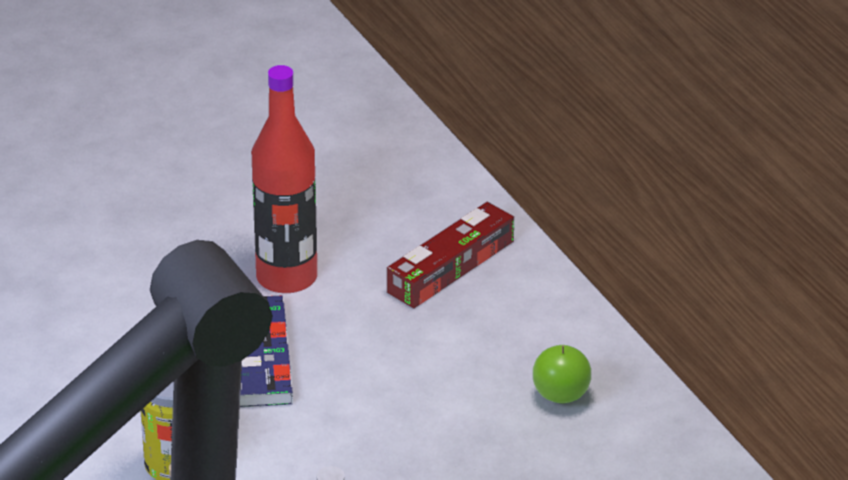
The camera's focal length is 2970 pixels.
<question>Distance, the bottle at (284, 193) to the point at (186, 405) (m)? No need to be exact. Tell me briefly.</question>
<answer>Close to 0.6 m.</answer>
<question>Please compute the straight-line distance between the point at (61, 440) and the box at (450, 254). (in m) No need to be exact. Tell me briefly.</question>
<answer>Roughly 0.9 m in a straight line.</answer>
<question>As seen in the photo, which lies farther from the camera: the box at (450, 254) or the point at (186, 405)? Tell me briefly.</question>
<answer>The box at (450, 254), by depth.</answer>
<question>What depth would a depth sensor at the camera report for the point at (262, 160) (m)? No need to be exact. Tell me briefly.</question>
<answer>It's about 3.5 m away.</answer>
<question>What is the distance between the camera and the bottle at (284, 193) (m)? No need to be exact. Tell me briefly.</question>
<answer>3.5 m or so.</answer>
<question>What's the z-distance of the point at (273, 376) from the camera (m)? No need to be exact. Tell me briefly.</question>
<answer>It's roughly 3.5 m from the lens.</answer>
